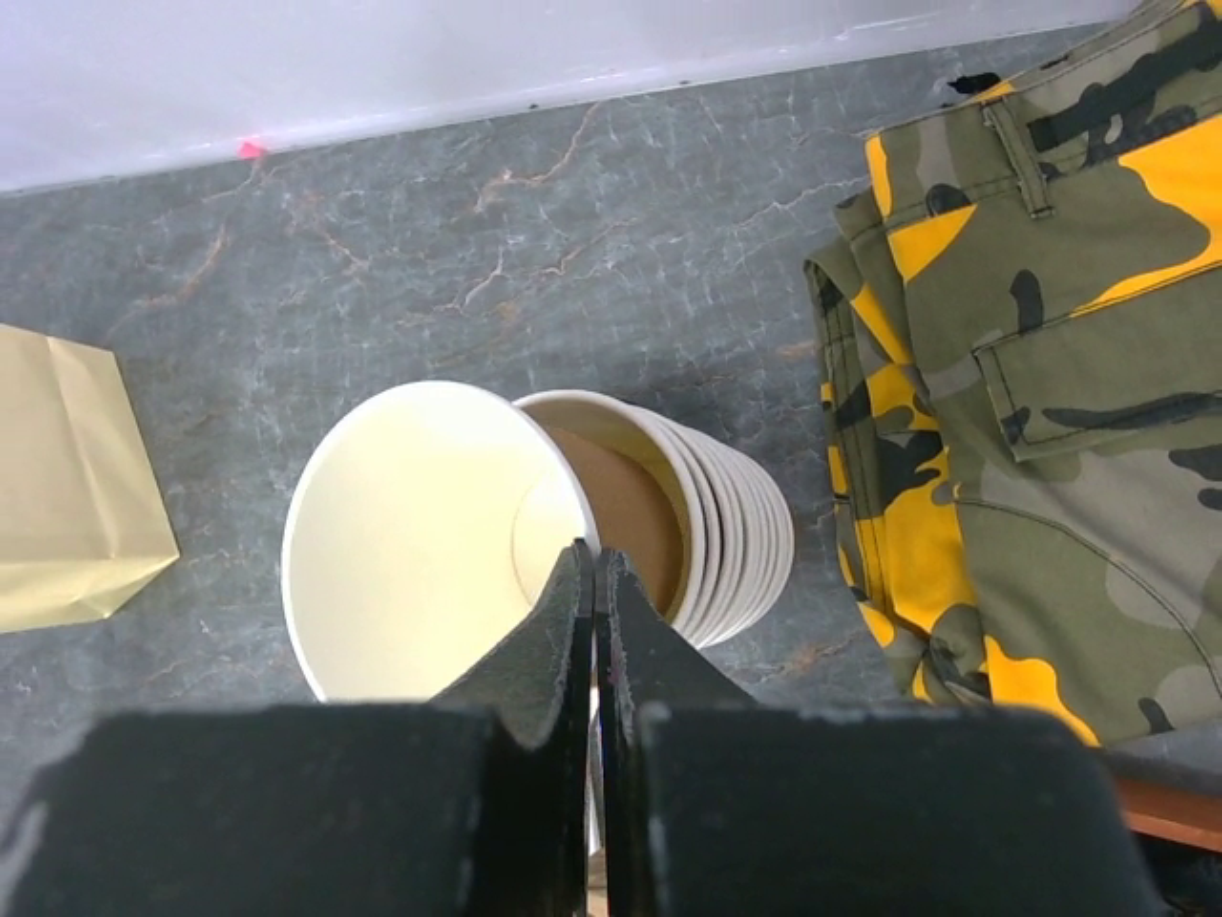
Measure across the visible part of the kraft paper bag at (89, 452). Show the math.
Physical size ≈ 23.1 cm
Edge pixels: (89, 348), (89, 619)
Size in the image = 619 − 348 = 271 px
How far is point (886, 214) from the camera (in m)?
0.355
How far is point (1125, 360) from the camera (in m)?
0.318
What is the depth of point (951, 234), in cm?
34.3
